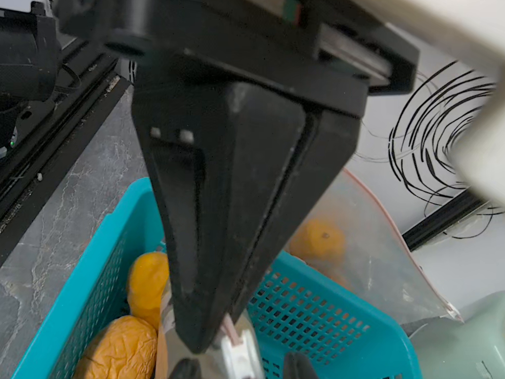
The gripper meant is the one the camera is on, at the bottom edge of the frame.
[INFO] up-down alignment to the slider at [240, 359], tool frame (inches; positive means up): +0.3
